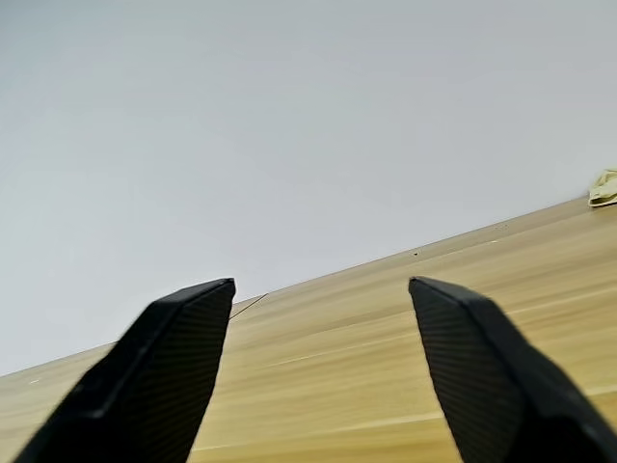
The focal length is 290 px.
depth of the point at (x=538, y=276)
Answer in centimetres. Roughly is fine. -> roughly 32 cm
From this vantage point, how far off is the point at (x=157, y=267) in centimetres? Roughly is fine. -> roughly 71 cm
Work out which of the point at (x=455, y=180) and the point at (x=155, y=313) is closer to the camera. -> the point at (x=155, y=313)
